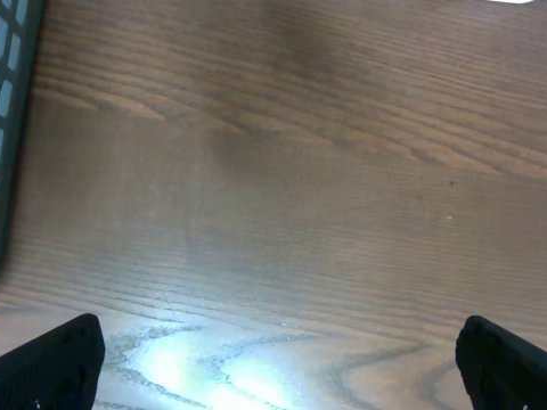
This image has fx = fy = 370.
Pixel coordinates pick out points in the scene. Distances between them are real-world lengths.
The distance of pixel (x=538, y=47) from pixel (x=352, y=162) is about 25.1 cm.
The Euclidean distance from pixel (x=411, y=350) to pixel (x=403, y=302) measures 4.8 cm.
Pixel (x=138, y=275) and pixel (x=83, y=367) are 25.7 cm apart.
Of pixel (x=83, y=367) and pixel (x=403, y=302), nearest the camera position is pixel (x=83, y=367).
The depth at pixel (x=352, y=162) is 36.2 cm.
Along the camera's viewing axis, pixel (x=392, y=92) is 37.1 cm out.
